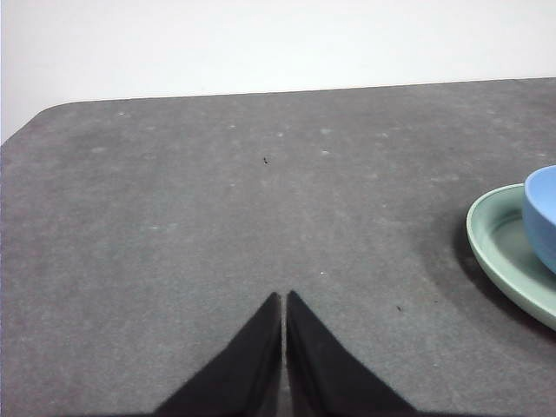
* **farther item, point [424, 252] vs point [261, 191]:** point [261, 191]
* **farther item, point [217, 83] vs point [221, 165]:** point [217, 83]
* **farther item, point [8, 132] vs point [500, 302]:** point [8, 132]
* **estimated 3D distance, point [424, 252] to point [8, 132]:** 0.698 metres
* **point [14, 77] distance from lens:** 0.629 metres
